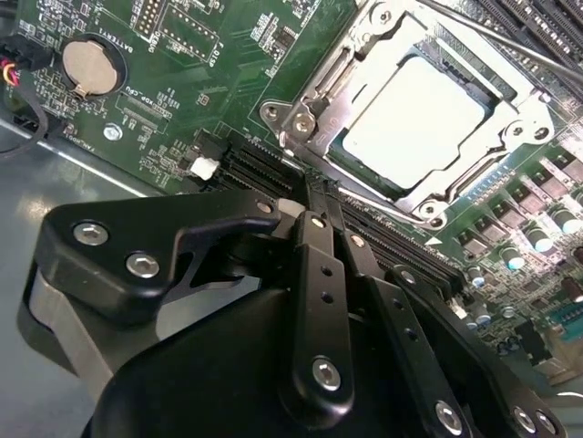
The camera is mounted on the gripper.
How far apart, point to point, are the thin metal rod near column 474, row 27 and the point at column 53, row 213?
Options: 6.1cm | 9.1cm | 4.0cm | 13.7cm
13.7cm
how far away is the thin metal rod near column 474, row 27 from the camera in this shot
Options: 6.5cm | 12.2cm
12.2cm
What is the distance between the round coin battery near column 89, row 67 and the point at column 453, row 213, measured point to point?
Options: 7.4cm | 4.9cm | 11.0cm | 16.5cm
16.5cm
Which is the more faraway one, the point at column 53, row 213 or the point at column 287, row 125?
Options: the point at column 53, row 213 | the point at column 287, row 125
the point at column 287, row 125
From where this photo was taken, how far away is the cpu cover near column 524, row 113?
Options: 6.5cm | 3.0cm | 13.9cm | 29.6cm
13.9cm
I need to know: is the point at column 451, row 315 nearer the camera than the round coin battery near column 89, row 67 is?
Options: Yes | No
Yes
